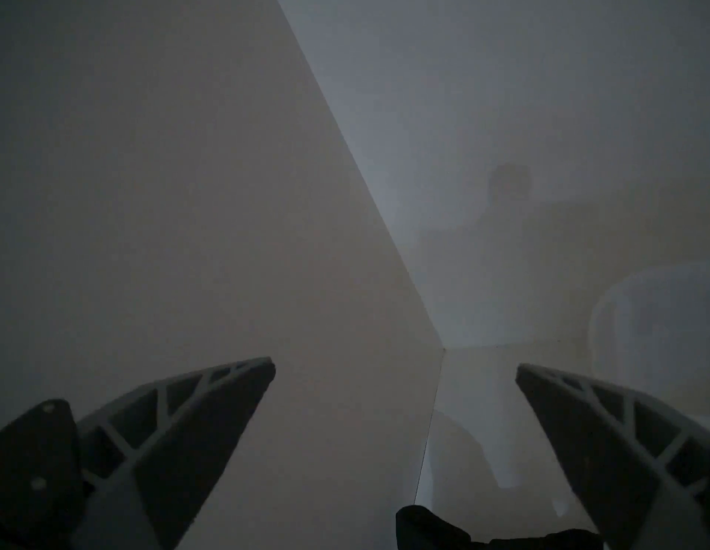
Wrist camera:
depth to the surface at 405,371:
15 in
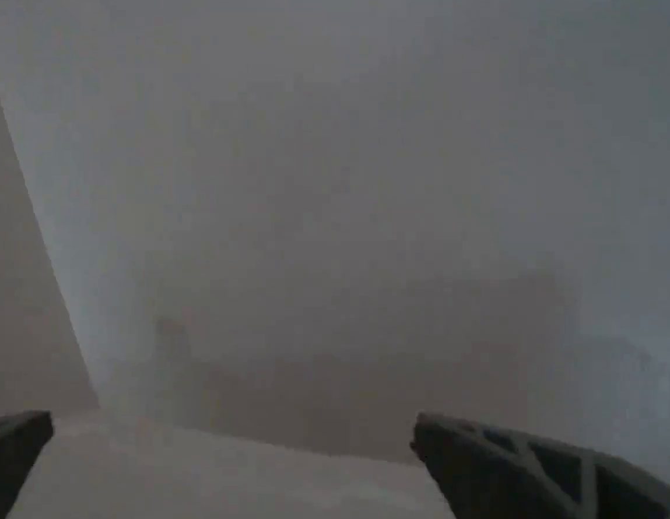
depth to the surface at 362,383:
18 in
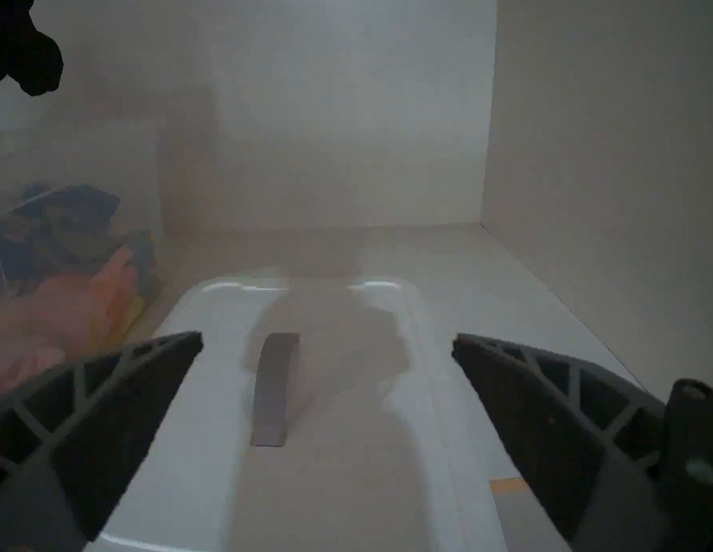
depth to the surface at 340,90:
24 in
